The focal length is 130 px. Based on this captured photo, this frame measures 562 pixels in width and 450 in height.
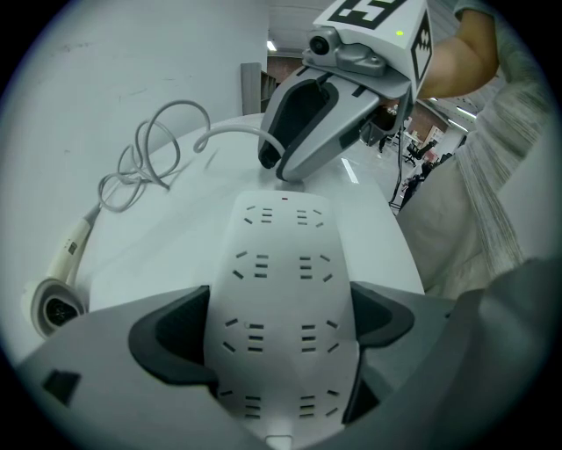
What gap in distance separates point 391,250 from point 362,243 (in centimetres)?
4.1

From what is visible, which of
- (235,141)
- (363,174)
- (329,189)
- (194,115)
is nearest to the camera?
(329,189)

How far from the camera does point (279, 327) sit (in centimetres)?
7.0

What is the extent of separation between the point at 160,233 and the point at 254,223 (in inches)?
4.56

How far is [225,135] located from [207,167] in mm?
153

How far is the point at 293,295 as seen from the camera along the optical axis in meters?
0.083

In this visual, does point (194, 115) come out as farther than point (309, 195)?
Yes

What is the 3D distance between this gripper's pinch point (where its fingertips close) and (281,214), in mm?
62

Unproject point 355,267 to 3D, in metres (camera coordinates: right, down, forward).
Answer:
(0.071, 0.042, 0.113)

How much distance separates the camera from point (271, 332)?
0.068 m

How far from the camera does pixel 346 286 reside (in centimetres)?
8.8

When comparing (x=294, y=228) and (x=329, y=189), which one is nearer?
(x=294, y=228)

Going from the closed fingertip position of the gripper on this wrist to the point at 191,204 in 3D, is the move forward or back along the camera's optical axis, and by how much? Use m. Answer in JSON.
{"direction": "forward", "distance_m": 0.037}

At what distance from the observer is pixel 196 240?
0.394 feet

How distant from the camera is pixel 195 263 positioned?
4.20 inches

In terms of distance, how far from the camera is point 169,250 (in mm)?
110

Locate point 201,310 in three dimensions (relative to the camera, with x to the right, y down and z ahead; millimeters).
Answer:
(-54, 60, 73)

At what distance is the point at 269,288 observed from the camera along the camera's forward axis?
85mm

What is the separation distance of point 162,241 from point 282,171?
5.69 inches

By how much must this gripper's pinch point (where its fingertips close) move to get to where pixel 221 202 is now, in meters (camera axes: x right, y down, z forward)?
(-0.079, -0.079, 0.041)

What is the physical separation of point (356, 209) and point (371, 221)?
0.025m

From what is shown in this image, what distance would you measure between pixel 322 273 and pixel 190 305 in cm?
9.2

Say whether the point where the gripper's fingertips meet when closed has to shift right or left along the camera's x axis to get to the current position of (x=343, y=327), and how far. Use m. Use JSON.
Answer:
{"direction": "right", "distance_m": 0.035}

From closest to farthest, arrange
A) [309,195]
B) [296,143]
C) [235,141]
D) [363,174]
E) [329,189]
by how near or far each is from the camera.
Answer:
[296,143]
[309,195]
[329,189]
[363,174]
[235,141]

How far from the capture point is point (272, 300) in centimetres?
8.0

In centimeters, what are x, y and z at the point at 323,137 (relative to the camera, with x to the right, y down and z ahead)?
(3.1, -6.3, 8.4)

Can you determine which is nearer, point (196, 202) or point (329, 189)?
point (196, 202)
